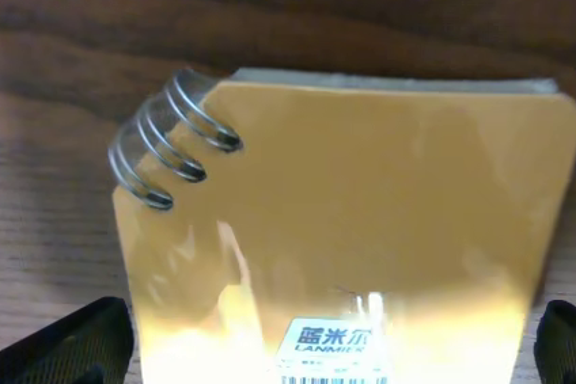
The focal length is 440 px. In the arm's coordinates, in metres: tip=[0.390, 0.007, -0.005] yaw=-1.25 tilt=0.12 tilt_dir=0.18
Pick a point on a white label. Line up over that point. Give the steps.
White label: at (332, 357)
Going straight down, the gripper lands at: (326, 323)
Gap right in the image ≈ 0.001 m
Gap up in the image ≈ 0.000 m
Image right, in the arm's axes = (cos(yaw), sin(yaw)) = (cos(-1.25), sin(-1.25)) = (0.315, -0.949)
Image up, in the arm's axes = (-sin(yaw), cos(yaw)) = (0.949, 0.315)
Move = gap right × image right + gap up × image up = 0.001 × (0.315, -0.949) + 0.000 × (0.949, 0.315) = (0.000, -0.001) m
New position = tip + move = (0.390, 0.007) + (0.000, -0.001) = (0.390, 0.006) m
Length of the move = √(0.000² + (-0.001)²) = 0.001 m
Lined up before moving (within 0.02 m)? 0.001 < 0.02, so yes
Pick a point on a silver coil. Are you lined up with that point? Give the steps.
Silver coil: at (171, 107)
Going straight down, the gripper lands at: (326, 323)
Gap right in the image ≈ -0.026 m
Gap up in the image ≈ 0.048 m
Image right, in the arm's axes = (cos(yaw), sin(yaw)) = (cos(-1.25), sin(-1.25)) = (0.315, -0.949)
Image up, in the arm's axes = (-sin(yaw), cos(yaw)) = (0.949, 0.315)
Move = gap right × image right + gap up × image up = -0.026 × (0.315, -0.949) + 0.048 × (0.949, 0.315) = (0.037, 0.040) m
New position = tip + move = (0.390, 0.007) + (0.037, 0.040) = (0.427, 0.047) m
Length of the move = √(0.037² + 0.040²) = 0.054 m
Lined up (within 0.02 m)? 0.054 ≥ 0.02, so no
